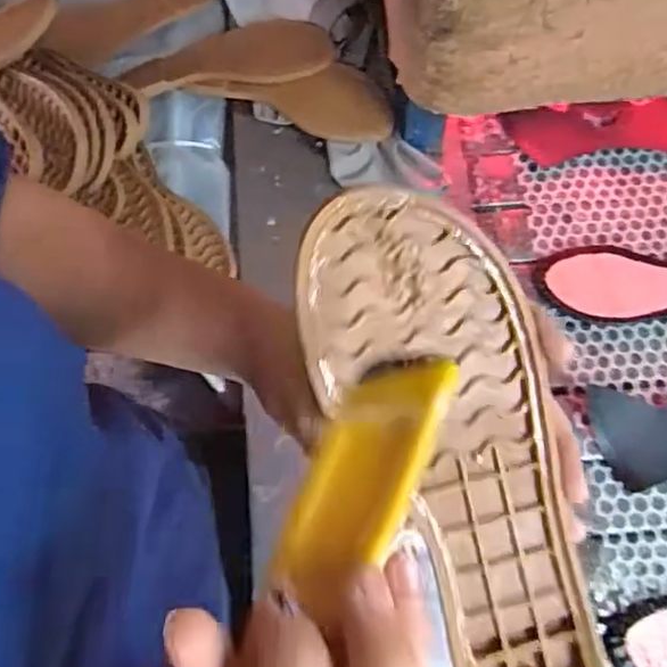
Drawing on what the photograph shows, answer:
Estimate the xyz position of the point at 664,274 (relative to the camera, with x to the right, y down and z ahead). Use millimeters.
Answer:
(328, -60, 716)

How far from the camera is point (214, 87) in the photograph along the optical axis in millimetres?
743

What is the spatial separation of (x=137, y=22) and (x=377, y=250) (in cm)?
66.8

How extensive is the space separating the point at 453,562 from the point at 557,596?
44 mm

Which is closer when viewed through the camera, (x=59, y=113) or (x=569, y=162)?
(x=59, y=113)

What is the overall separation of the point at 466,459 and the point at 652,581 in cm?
43.3

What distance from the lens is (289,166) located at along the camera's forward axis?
741 millimetres

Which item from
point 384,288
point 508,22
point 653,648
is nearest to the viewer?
point 384,288

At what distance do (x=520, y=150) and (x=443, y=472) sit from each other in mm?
566

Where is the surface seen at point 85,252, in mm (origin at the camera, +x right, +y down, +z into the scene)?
(-129, -43, 371)

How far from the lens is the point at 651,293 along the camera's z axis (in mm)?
709

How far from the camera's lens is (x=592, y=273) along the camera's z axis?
2.349 feet

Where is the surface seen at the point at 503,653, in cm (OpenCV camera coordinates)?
(6.7, 12.5, 29.5)

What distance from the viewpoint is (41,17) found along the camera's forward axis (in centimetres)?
67.2

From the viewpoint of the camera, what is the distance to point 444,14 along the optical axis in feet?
1.758

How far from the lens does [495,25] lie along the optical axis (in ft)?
1.774

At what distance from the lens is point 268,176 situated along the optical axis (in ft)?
2.421

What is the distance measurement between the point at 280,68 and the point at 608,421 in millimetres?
479

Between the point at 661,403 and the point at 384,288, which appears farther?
the point at 661,403

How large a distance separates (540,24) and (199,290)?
37.0 cm

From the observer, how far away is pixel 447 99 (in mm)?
626

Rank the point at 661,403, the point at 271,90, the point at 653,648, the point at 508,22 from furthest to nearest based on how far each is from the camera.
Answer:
the point at 271,90 > the point at 661,403 > the point at 653,648 > the point at 508,22

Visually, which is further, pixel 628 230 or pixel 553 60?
pixel 628 230
